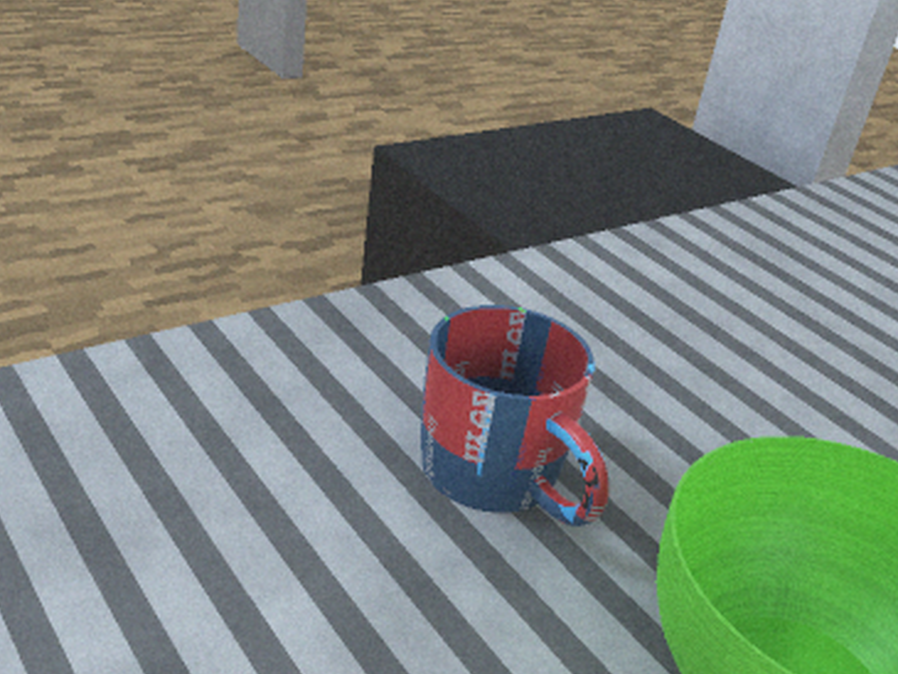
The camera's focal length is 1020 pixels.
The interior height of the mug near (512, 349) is 0.066 m.
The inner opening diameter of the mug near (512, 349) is 0.068 m.
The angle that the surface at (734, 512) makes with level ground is 72 deg.
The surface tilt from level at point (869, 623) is 45 deg.
